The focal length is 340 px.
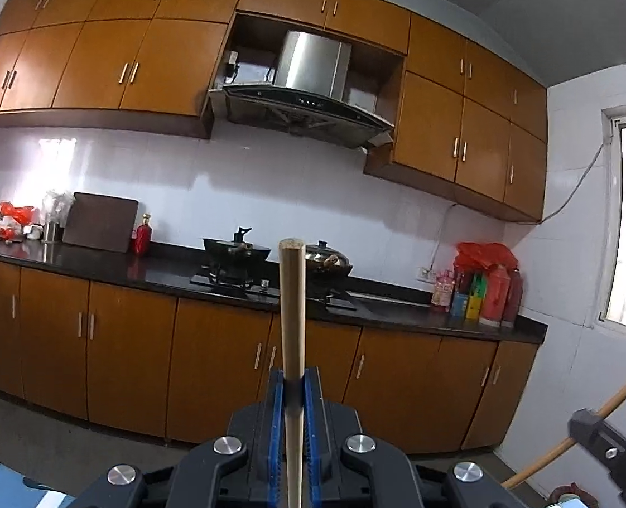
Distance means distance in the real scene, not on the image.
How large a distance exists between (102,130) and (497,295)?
8.131 feet

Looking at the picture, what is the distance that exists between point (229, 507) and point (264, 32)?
2.005 m

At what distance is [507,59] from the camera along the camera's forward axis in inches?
68.45

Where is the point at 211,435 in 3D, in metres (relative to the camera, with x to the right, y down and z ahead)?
(-0.443, 0.793, 1.320)

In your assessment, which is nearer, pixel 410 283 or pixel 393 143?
pixel 393 143

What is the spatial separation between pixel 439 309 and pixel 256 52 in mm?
1916

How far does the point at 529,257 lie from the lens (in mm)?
1928

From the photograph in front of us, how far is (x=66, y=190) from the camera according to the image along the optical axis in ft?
5.180

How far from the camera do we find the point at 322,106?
1453mm

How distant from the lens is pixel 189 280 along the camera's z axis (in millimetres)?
1391

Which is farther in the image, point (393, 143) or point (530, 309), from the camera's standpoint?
point (530, 309)

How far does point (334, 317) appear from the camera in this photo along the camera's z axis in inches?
54.73

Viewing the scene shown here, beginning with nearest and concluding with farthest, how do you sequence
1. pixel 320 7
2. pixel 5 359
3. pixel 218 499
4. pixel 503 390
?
pixel 218 499 → pixel 5 359 → pixel 320 7 → pixel 503 390

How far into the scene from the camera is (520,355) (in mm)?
1640

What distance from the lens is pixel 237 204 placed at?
183.8 cm

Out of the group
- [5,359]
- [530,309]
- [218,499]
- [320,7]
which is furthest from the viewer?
[530,309]

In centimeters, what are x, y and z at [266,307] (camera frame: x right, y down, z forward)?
(-18.0, 20.9, 133.2)

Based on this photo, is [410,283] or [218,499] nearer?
[218,499]

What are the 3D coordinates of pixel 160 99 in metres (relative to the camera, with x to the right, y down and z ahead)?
(-0.682, -0.729, 1.361)

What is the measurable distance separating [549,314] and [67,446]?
258.6cm

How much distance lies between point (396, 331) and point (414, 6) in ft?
6.036

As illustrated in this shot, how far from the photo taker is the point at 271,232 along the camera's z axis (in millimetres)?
1887

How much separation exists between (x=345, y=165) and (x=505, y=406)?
1.709 meters
